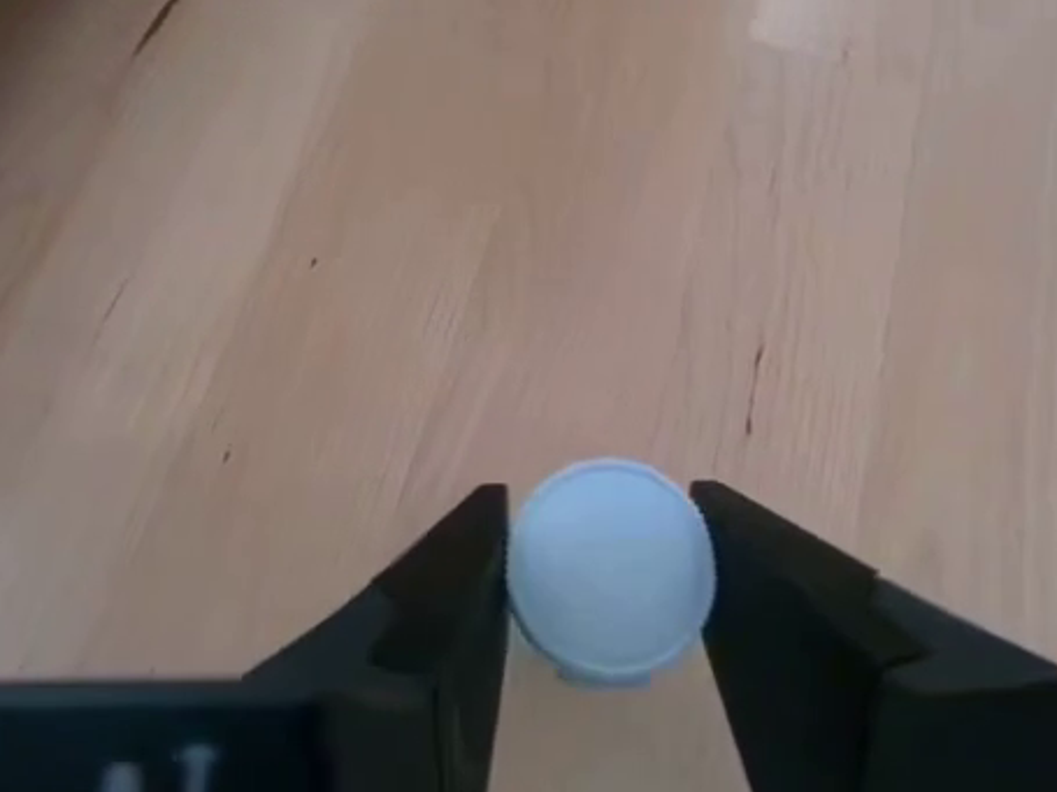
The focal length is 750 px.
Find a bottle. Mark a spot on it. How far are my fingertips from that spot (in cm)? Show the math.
Where the fingertips would meet: at (613, 523), depth ≈ 10.9 cm
Bottle: at (605, 570), depth ≈ 9.1 cm
Ahead = object depth - fingertip depth = 9.1 - 10.9 = -1.8 cm
Right of the fingertips ≈ -0.3 cm
Down from the fingertips ≈ 0.3 cm
Straight-line distance = sqrt(ahead^2 + right^2 + down^2) = sqrt((-1.8)^2 + (-0.3)^2 + 0.3^2) = 1.8 cm
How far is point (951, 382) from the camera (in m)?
0.167
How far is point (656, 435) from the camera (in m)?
0.161
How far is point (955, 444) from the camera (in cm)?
16.3
